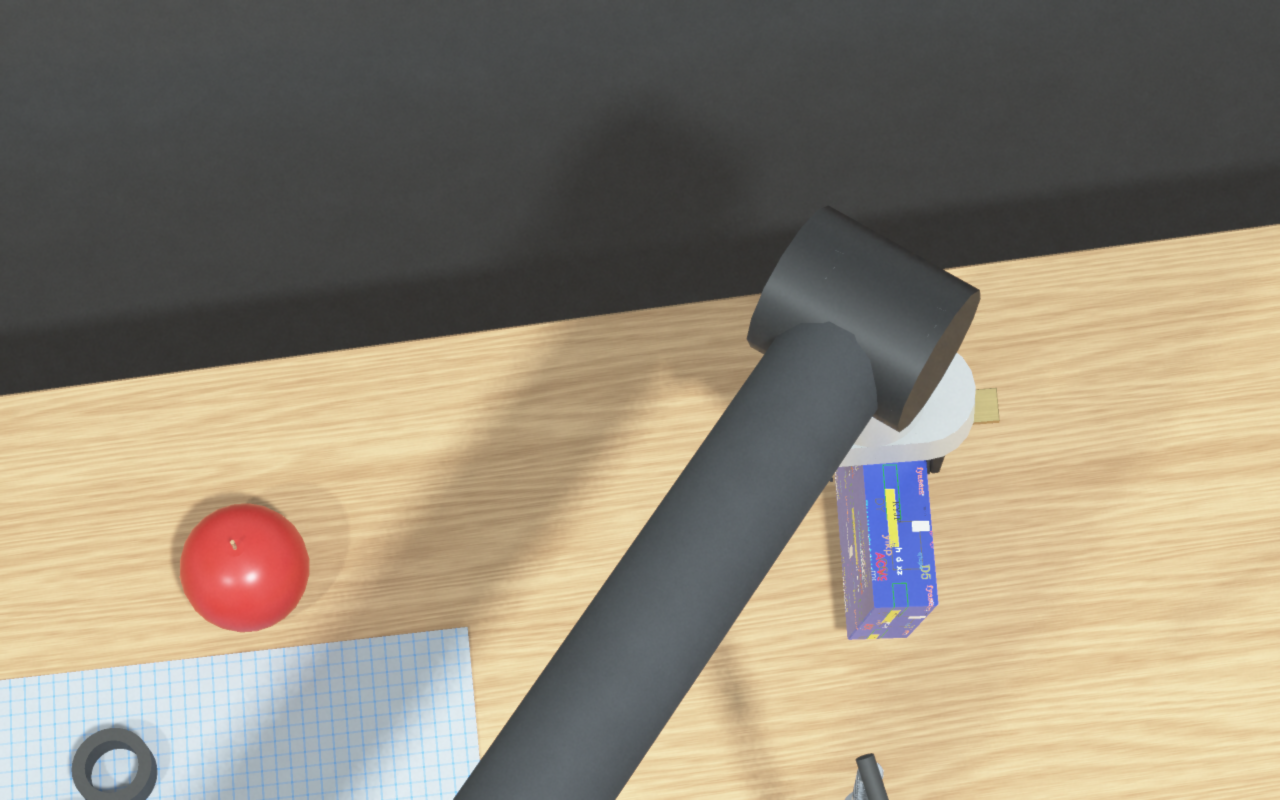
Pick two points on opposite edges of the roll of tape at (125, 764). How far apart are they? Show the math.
True size ≈ 5.0 cm
Edge pixels: (72, 764), (156, 764)
Size in pixels = 156 - 72 = 84 px
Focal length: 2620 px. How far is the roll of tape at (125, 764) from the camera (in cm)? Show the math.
Depth = focal length × true size / size in pixels = 2620 × 5.0 / 84 = 156.0 cm
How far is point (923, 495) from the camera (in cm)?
149.2
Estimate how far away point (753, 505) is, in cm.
116.3
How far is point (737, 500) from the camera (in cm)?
116.1
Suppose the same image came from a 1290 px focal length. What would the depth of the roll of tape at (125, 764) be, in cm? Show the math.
Depth = focal length × true size / size in pixels = 1290 × 5.0 / 84 = 76.8 cm
